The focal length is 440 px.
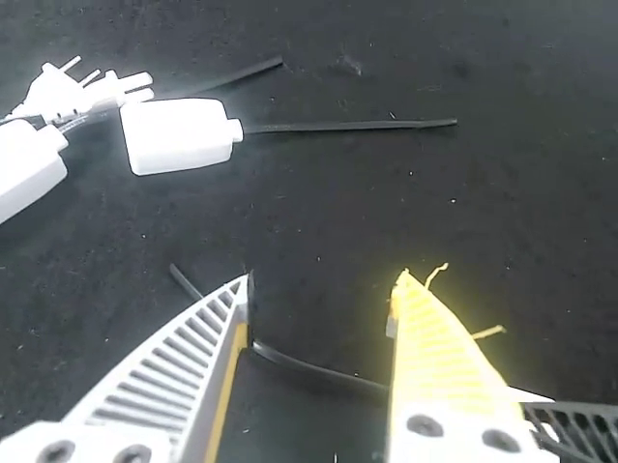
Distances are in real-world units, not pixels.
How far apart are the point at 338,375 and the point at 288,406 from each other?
26 mm

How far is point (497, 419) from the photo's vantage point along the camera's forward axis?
7.3 cm

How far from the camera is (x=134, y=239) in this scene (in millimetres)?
206

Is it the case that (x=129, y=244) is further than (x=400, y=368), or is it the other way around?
(x=129, y=244)

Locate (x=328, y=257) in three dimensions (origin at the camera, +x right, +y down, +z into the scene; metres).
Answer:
(0.010, 0.013, 0.221)

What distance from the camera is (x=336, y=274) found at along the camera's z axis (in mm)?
217

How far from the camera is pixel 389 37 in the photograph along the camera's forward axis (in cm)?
30.4

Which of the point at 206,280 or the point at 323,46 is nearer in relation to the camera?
the point at 206,280

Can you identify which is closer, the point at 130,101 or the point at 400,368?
the point at 400,368

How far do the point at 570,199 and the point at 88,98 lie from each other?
0.274 m

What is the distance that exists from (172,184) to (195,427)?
161 mm

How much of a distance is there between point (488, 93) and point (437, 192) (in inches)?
3.75

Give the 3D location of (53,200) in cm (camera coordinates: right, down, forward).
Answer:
(-12.1, -1.5, 20.7)

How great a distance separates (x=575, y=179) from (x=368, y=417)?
0.197 metres

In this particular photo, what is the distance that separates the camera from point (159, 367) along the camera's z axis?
0.299 feet

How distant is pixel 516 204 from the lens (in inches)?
10.17

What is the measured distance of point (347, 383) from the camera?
196 millimetres

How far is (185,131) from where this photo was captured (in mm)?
216

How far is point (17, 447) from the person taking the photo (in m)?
0.068

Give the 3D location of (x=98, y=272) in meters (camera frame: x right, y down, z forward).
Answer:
(-0.094, 0.018, 0.196)

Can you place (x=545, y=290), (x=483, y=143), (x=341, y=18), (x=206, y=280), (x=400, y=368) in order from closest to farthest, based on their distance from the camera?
1. (x=400, y=368)
2. (x=206, y=280)
3. (x=545, y=290)
4. (x=483, y=143)
5. (x=341, y=18)

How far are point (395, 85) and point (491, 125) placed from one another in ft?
0.217

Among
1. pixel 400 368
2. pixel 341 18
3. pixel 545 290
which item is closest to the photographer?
pixel 400 368
